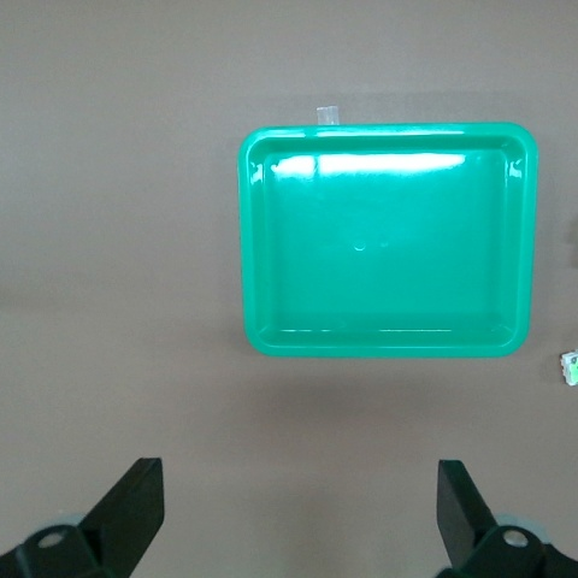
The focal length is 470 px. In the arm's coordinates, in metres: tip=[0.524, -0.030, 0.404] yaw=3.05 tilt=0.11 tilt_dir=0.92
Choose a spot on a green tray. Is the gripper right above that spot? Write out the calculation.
Green tray: pixel (388, 241)
Going straight down, the gripper lands at: (343, 283)
Offset right in the picture: about 0.054 m
Offset up in the picture: about 0.049 m
Picture right, in the arm's axes = (cos(yaw), sin(yaw)) = (cos(3.05), sin(3.05)) = (-0.996, 0.091)
Picture up, in the arm's axes = (-sin(yaw), cos(yaw)) = (-0.091, -0.996)
Move = offset right * picture right + offset up * picture up = 0.054 * (-0.996, 0.091) + 0.049 * (-0.091, -0.996) = (-0.058, -0.044) m
Goal = tip + move = (0.524, -0.030) + (-0.058, -0.044) = (0.466, -0.074) m
Length of the move = sqrt((-0.058)^2 + (-0.044)^2) = 0.073 m
Lined up (within 0.02 m)? 0.073 >= 0.02, so no
